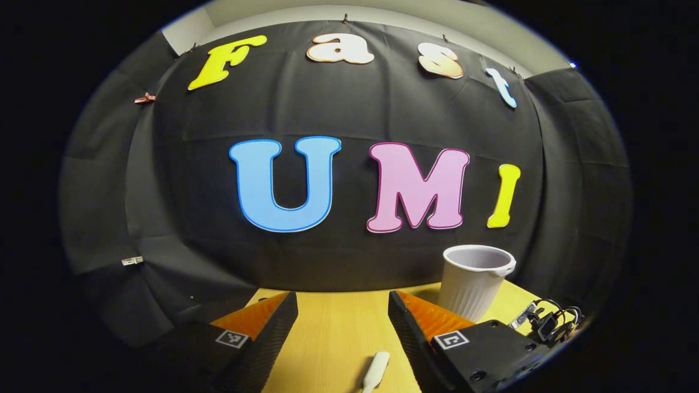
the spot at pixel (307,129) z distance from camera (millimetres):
492
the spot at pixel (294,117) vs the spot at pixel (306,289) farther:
spot at pixel (306,289)
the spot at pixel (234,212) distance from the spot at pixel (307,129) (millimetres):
355
